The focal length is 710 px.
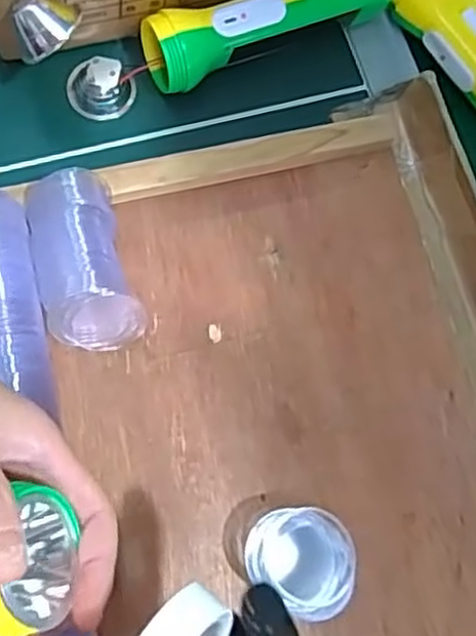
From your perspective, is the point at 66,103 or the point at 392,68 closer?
the point at 66,103

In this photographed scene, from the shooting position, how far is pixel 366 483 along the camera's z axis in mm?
426

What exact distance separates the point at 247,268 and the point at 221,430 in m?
0.096

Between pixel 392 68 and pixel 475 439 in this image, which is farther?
pixel 392 68

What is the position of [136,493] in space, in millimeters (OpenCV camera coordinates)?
(-56, 93, 399)

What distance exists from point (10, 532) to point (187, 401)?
0.174 m

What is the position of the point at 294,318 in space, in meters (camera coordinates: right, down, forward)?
(0.033, -0.001, 0.432)

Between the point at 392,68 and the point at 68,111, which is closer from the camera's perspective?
the point at 68,111

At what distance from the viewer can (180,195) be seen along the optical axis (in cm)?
43.5

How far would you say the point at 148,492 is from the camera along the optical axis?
1.323 ft

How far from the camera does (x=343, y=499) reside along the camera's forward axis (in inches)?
16.68

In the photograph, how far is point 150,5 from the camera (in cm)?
41.0

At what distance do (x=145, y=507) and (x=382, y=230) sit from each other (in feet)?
0.701

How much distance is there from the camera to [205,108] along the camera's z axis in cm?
45.0

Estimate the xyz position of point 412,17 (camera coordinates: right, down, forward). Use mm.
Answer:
(118, -201, 461)

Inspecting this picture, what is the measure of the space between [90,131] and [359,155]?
0.174 m

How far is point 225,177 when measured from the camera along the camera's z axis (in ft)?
1.418

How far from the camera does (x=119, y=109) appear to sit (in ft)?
1.446

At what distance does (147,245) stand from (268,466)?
0.475 ft

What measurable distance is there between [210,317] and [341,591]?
156 millimetres

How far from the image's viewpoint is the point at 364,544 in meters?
0.423
